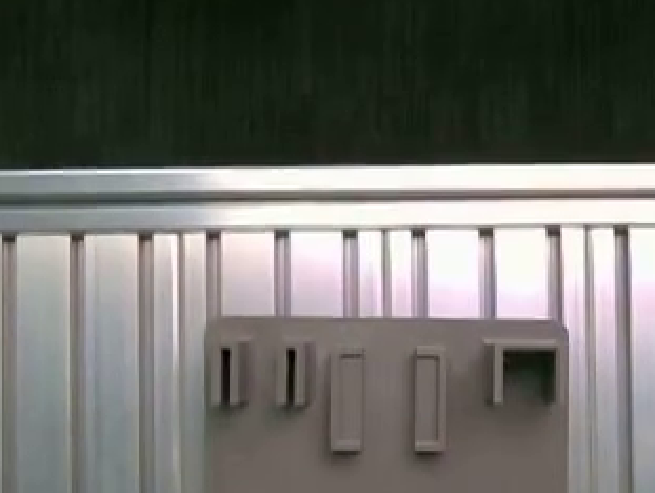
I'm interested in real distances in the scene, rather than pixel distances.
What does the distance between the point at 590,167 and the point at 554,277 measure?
0.068 metres

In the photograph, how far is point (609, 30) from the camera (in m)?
1.342

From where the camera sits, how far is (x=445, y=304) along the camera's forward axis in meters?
0.481

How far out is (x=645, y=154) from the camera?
51.45 inches

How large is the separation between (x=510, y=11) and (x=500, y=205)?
0.962 m

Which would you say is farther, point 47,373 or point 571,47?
point 571,47

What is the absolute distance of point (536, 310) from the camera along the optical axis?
47.7cm

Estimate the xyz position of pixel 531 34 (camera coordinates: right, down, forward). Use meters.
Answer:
(0.329, -0.337, 1.354)

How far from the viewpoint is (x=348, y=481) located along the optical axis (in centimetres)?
46.3

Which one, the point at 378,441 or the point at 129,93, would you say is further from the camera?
the point at 129,93

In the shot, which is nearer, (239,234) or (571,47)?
(239,234)

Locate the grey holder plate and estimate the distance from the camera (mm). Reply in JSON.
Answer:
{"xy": [373, 475], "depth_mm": 461}

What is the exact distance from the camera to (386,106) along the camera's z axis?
4.477 feet

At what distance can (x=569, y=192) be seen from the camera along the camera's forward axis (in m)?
0.488

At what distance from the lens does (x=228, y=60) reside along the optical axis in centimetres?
140.4

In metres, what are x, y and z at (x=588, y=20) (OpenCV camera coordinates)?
(0.421, -0.362, 1.348)

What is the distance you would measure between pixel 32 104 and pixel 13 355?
1.006 meters

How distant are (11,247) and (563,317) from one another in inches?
12.79
